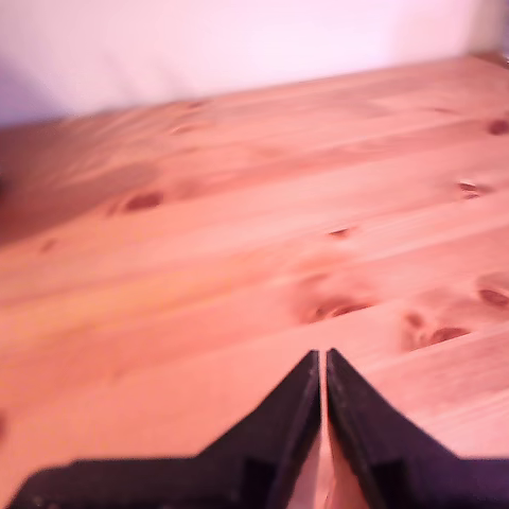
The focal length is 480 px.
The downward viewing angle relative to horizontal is 42°.
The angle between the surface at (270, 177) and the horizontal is 0°.
